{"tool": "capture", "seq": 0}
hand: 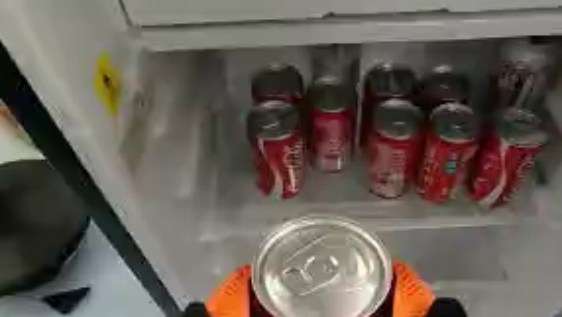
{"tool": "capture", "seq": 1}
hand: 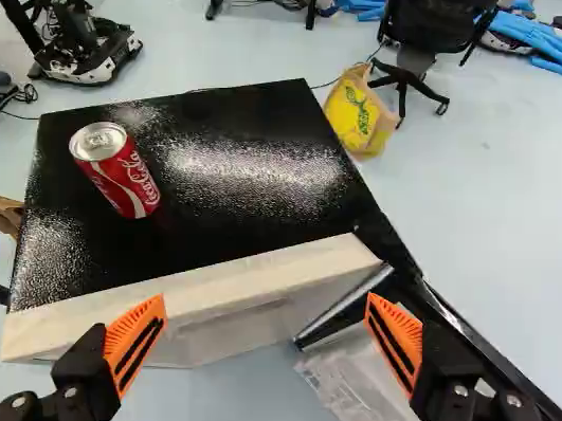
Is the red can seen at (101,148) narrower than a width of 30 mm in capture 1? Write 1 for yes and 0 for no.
0
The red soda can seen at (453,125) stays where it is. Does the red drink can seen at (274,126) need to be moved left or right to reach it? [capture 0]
right
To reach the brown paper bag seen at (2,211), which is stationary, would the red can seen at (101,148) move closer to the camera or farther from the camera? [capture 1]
farther
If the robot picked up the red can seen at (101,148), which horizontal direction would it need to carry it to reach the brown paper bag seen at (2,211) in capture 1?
left
